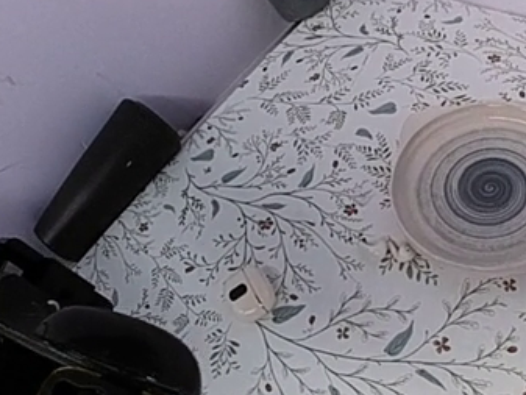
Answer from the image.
> width of the black cylinder less than 20 centimetres? Answer yes or no.
Yes
> Left or right: in which direction does the black cylinder need to move to be horizontally centred, with the camera kept still?
Right
